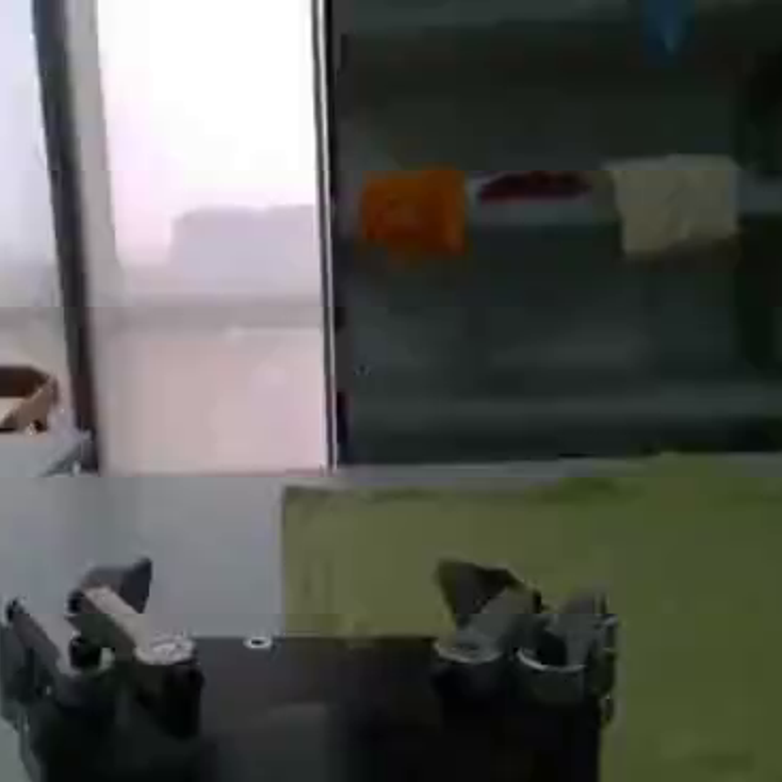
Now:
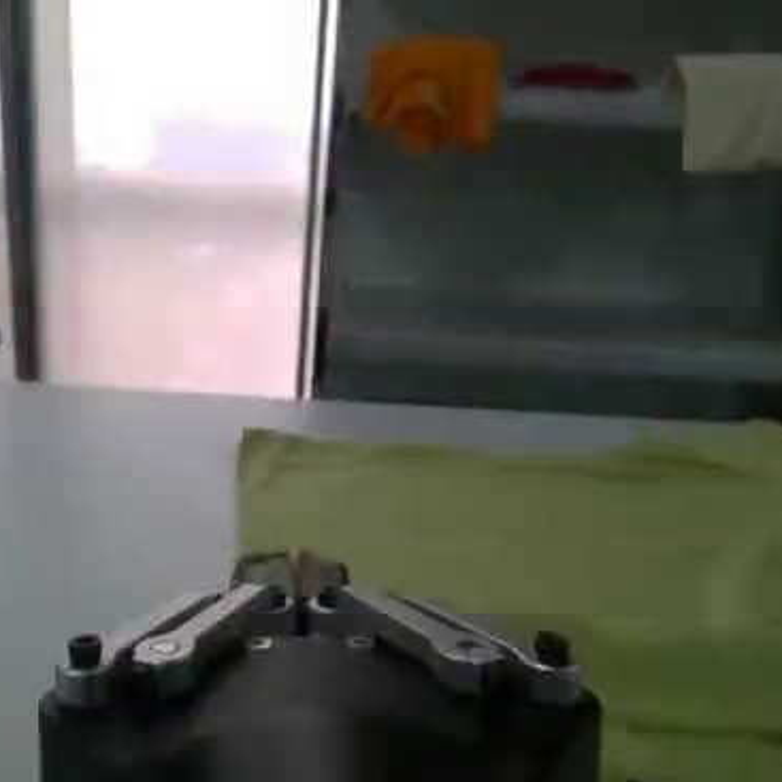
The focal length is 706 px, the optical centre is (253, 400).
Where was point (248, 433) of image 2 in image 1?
[285, 492]
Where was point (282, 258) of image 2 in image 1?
[305, 350]
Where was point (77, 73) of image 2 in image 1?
[119, 213]
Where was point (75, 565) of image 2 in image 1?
[189, 579]
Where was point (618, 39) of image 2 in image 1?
[570, 145]
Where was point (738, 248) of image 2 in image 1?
[703, 305]
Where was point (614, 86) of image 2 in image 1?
[563, 193]
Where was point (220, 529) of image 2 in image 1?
[275, 554]
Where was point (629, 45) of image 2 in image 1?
[580, 149]
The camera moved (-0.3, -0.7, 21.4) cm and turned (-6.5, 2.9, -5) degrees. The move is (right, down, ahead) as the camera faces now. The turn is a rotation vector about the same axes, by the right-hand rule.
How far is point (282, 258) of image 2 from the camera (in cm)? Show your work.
Same point in image 1: (305, 350)
Lens distortion: small
With the camera's turn undone = (305, 350) rotated by (6.5, -2.9, 5) degrees = (277, 272)
Parallax in y = 272 - 258 = 14 px
Pixels from centre = 272 - 400 = -128 px
Depth = (focal length * move down - pixels from centre * move ahead) / parallax = (706 * (-0.7) - (-128) * 21.4) / 14 = (-494.2 - (-2739.2)) / 14 = 2245 / 14 = 160.4 cm
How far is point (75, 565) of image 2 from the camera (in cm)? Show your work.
Same point in image 1: (189, 579)
Lens distortion: small
With the camera's turn undone = (189, 579) rotated by (6.5, -2.9, 5) degrees = (143, 489)
Parallax in y = 489 - 565 = -76 px
Pixels from centre = 489 - 400 = 89 px
Depth = (focal length * move down - pixels from centre * move ahead) / parallax = (706 * (-0.7) - 89 * 21.4) / (-76) = (-494.2 - 1904.6) / (-76) = -2398.8 / (-76) = 31.6 cm
